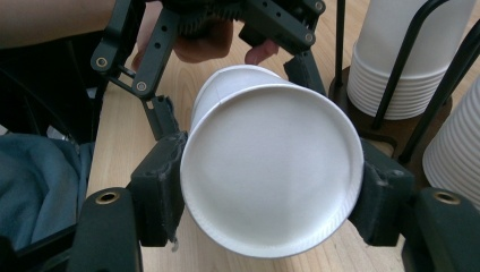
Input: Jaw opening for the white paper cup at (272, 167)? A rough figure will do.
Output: About 6 centimeters.
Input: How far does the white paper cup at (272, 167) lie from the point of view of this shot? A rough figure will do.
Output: About 8 centimeters.
